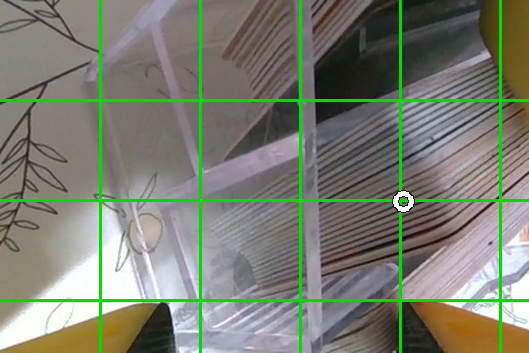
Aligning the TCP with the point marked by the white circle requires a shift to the right.
